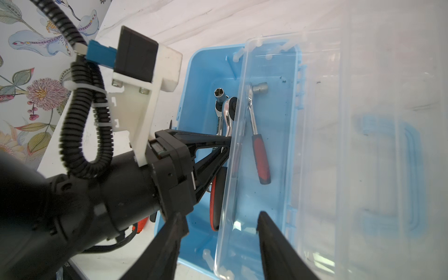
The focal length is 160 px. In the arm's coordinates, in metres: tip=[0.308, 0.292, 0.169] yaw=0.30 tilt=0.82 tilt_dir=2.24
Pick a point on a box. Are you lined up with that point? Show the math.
Box: pixel (201, 80)
Going straight down, the gripper lands at: (253, 197)
Offset right in the picture: about -0.072 m
Offset up in the picture: about 0.178 m
Picture right, in the arm's axes = (cos(yaw), sin(yaw)) = (cos(0.30), sin(0.30)) = (0.955, 0.296)
Picture up, in the arm's axes = (-sin(yaw), cos(yaw)) = (-0.296, 0.955)
Move = offset right * picture right + offset up * picture up = -0.072 * (0.955, 0.296) + 0.178 * (-0.296, 0.955) = (-0.121, 0.149) m
Target = tip + move = (0.308, 0.292) + (-0.121, 0.149) = (0.187, 0.441) m
Distance to move = sqrt((-0.121)^2 + 0.149^2) = 0.192 m
Lined up (within 0.02 m)? 0.192 >= 0.02, so no
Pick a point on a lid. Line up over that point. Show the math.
Lid: pixel (363, 121)
Going straight down, the gripper lands at: (253, 197)
Offset right in the picture: about 0.149 m
Offset up in the picture: about 0.092 m
Picture right, in the arm's axes = (cos(yaw), sin(yaw)) = (cos(0.30), sin(0.30)) = (0.955, 0.296)
Picture up, in the arm's axes = (-sin(yaw), cos(yaw)) = (-0.296, 0.955)
Move = offset right * picture right + offset up * picture up = 0.149 * (0.955, 0.296) + 0.092 * (-0.296, 0.955) = (0.115, 0.132) m
Target = tip + move = (0.308, 0.292) + (0.115, 0.132) = (0.423, 0.424) m
Distance to move = sqrt(0.115^2 + 0.132^2) = 0.175 m
Lined up already (within 0.02 m)? 0.175 >= 0.02, so no
